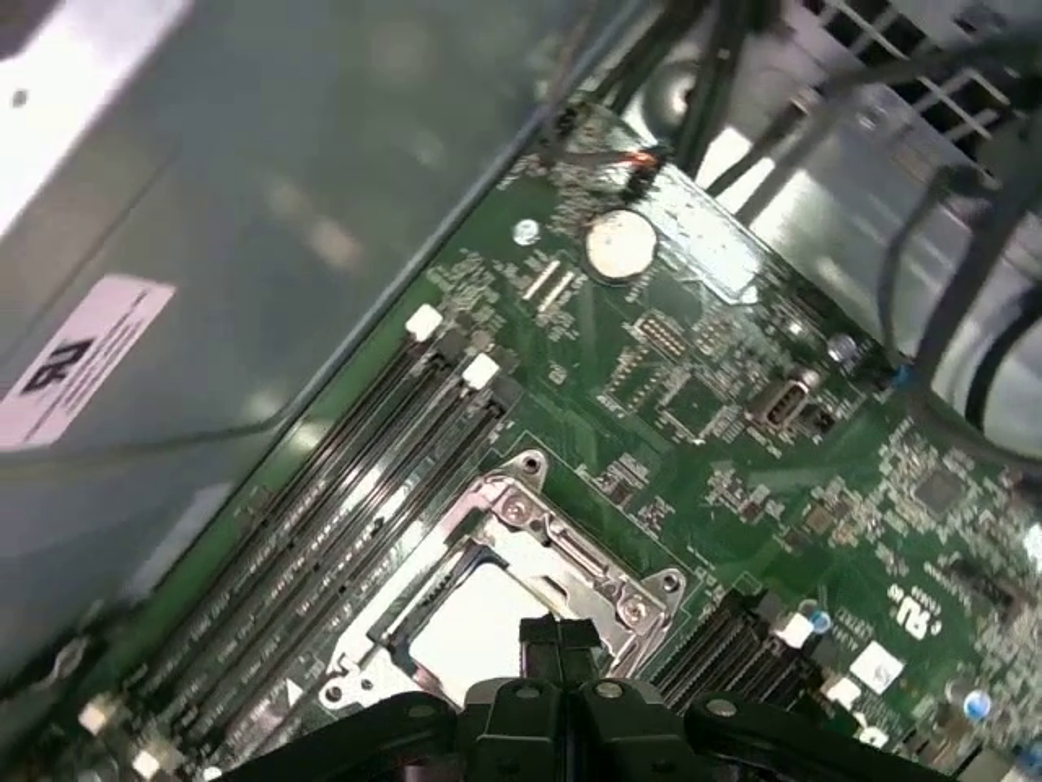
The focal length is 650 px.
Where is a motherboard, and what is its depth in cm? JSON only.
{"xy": [606, 419], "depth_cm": 19.7}
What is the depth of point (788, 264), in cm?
19.5
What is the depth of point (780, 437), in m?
0.197
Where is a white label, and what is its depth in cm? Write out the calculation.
Location: (121, 305)
Opposite edges: (7, 449), (142, 280)
Span in pixels = √((142 - 7)² + (449 - 280)²) = 216 px
Real span ≈ 3.0 cm
Depth = focal length · real span / span in pixels = 650 · 3.0 / 216 = 9.0 cm
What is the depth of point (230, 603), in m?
0.200
